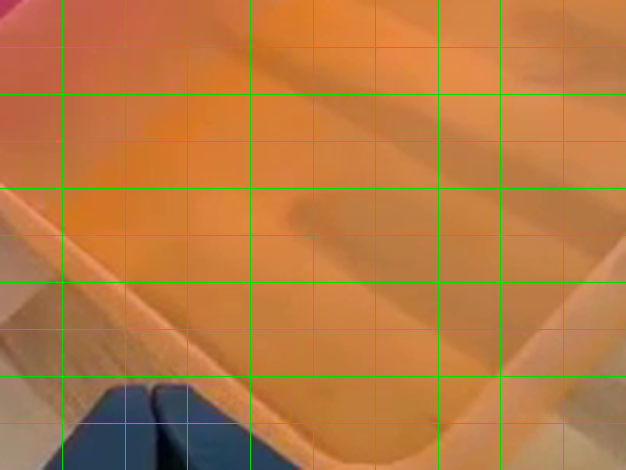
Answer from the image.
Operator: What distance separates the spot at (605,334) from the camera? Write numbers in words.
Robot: Twenty-eight centimetres.
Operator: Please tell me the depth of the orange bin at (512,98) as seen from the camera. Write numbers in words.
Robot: Thirty-four centimetres.
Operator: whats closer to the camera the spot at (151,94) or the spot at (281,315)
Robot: The spot at (281,315).
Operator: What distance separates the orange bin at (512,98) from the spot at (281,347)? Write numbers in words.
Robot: Eleven centimetres.
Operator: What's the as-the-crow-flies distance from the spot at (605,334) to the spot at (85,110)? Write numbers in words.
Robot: Eighteen centimetres.
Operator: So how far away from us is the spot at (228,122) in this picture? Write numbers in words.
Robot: Thirty-six centimetres.
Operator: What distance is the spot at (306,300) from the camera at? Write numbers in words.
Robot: Thirty-one centimetres.
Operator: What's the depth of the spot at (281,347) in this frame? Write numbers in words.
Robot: Thirty centimetres.
